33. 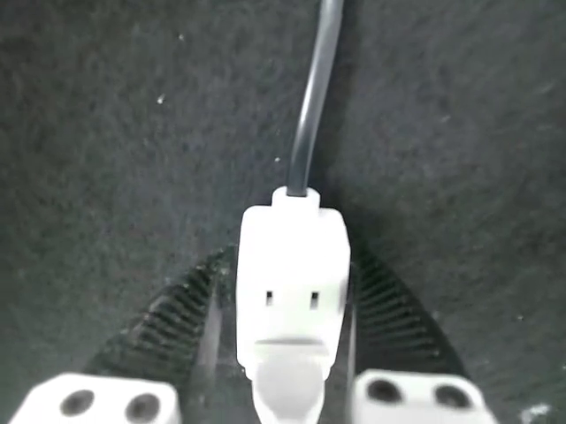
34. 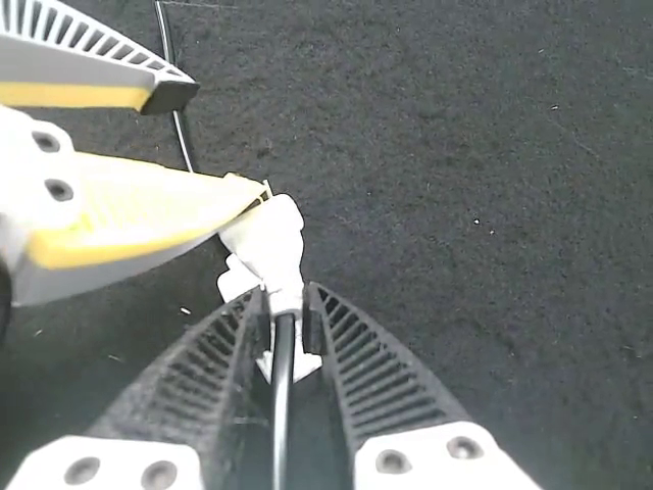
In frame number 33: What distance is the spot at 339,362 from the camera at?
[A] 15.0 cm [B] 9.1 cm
A
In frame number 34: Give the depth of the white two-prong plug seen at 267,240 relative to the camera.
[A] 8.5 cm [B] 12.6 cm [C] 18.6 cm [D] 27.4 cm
B
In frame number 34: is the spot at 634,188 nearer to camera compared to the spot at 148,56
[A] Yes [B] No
B
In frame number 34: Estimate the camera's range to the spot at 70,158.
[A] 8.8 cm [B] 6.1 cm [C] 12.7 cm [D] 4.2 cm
A
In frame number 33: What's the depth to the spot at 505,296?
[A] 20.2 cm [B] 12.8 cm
B
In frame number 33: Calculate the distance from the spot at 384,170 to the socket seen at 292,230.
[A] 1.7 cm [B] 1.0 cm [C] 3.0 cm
C
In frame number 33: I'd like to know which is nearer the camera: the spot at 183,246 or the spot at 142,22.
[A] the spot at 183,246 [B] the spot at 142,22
B
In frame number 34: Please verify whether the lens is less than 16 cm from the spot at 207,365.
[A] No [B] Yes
B
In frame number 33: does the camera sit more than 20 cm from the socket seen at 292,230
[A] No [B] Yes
A
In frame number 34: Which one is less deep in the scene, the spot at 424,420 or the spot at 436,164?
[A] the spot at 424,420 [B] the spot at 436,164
A
